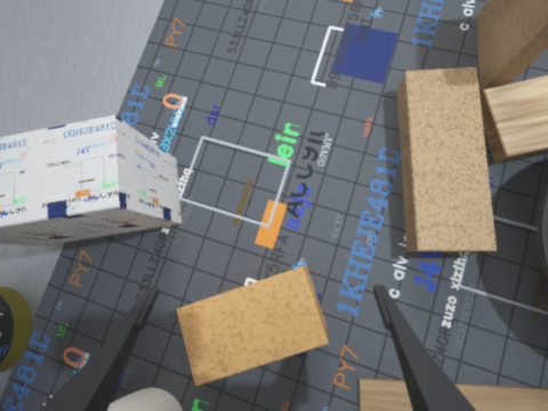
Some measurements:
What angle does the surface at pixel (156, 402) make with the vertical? 7°
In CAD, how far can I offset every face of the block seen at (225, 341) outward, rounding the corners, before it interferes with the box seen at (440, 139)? 7 cm
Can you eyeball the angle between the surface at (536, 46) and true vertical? 0°
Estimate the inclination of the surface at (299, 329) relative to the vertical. 90°
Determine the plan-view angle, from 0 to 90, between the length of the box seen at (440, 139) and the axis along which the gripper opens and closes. 89°
